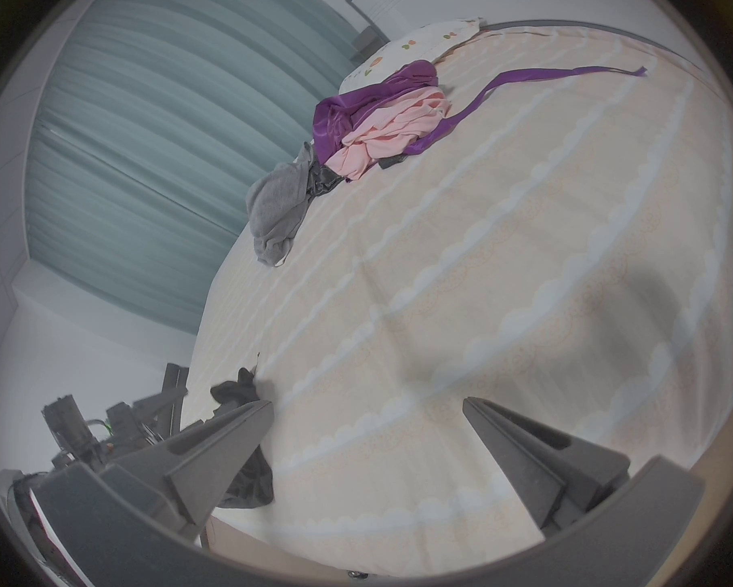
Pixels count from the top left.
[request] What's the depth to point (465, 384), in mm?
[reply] The distance from the camera to point (465, 384) is 120 mm.
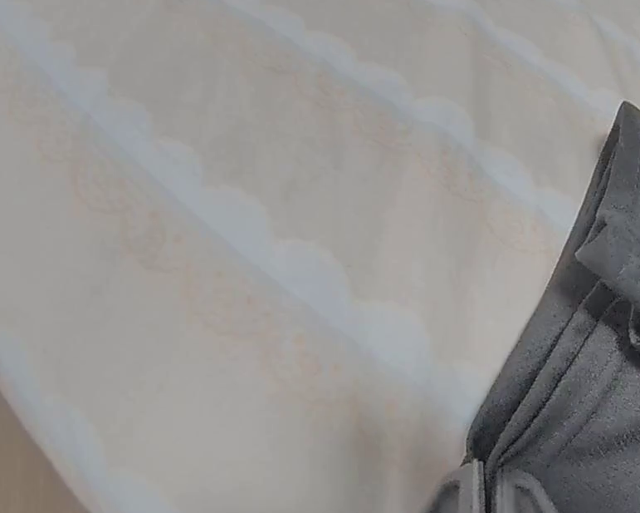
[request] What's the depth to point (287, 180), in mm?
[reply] The distance from the camera to point (287, 180) is 138 mm.
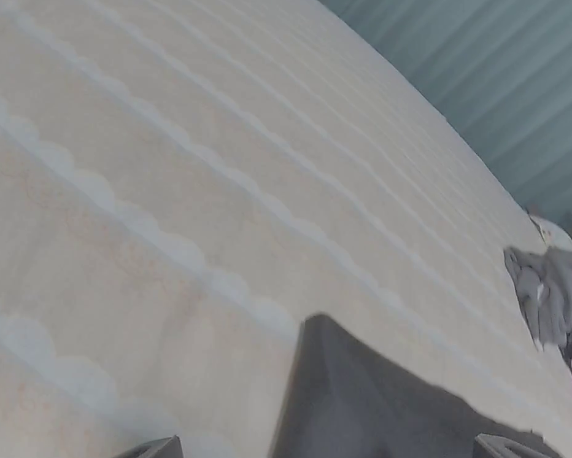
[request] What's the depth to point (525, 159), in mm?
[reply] The distance from the camera to point (525, 159) is 1325 mm.
